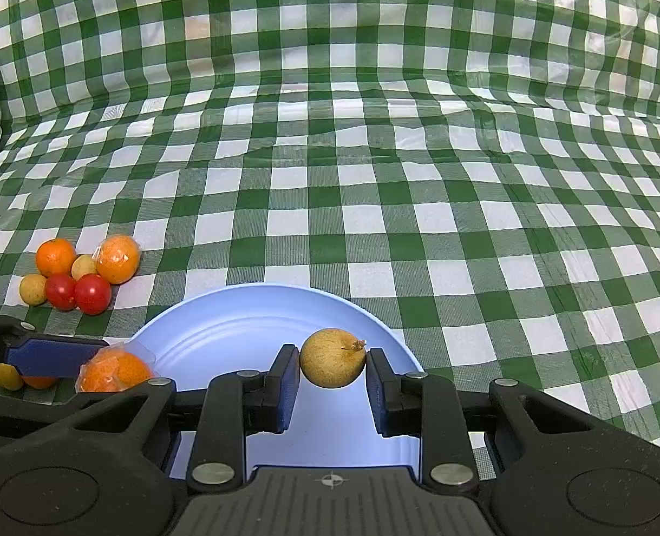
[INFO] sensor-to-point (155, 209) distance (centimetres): 34.2
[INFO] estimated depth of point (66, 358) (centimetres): 14.9
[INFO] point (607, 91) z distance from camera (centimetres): 46.8
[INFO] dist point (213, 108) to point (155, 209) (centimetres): 16.5
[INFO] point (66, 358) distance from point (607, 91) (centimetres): 70.1
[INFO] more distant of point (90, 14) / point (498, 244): point (90, 14)
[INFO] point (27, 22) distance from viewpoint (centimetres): 36.2
